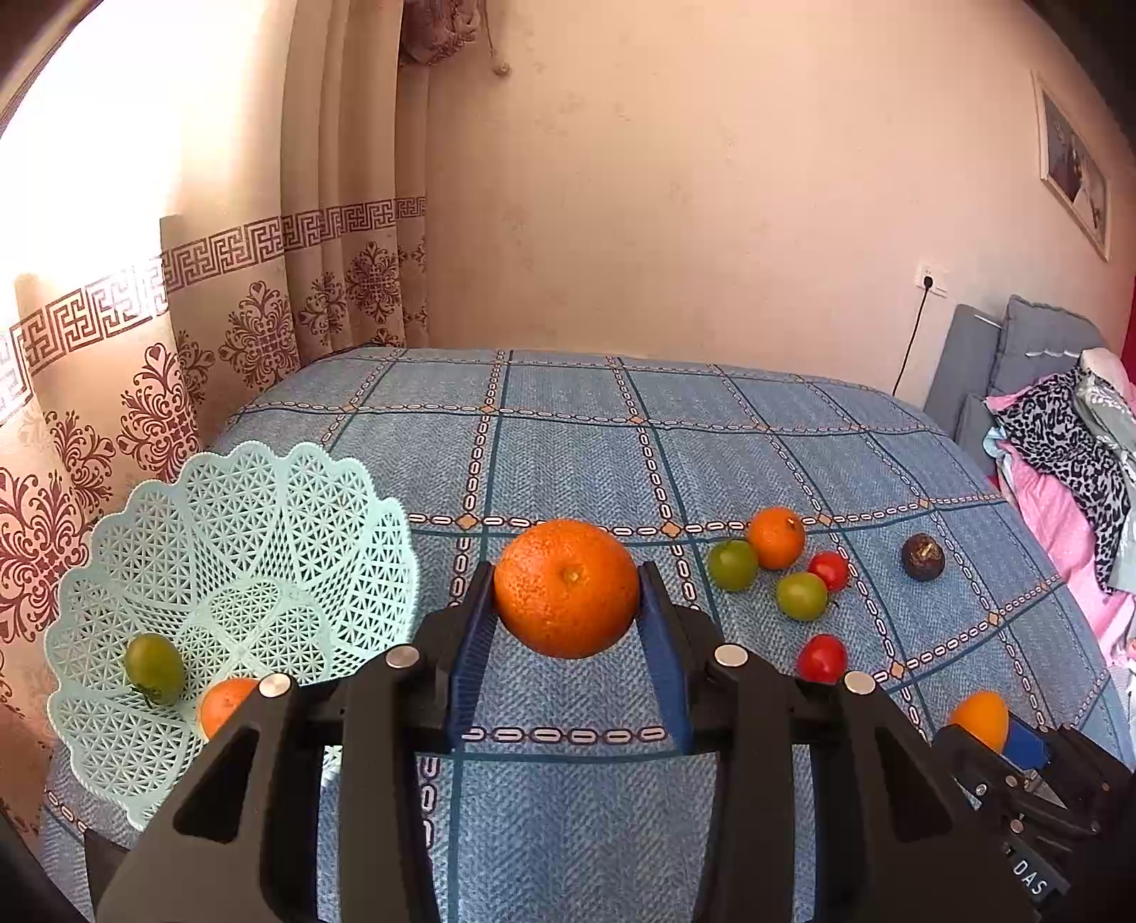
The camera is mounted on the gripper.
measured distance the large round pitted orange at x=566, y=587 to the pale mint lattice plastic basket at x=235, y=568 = 8.7 inches
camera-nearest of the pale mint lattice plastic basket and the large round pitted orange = The large round pitted orange
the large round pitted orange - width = 1.5 inches
